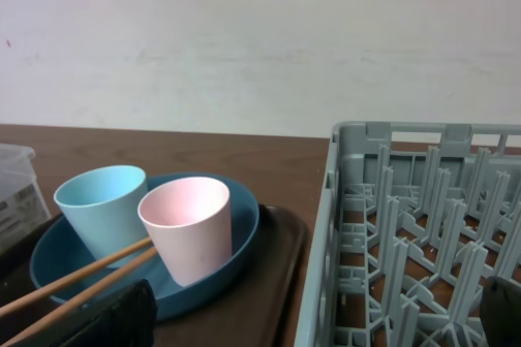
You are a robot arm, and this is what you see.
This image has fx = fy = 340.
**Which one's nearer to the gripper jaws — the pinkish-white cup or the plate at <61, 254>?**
The pinkish-white cup.

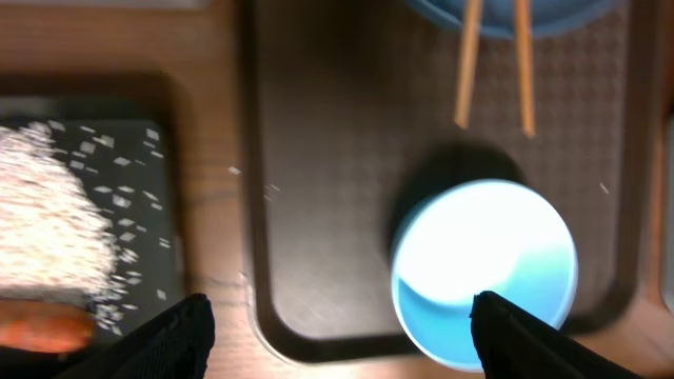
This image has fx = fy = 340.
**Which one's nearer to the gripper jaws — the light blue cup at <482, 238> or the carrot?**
The light blue cup.

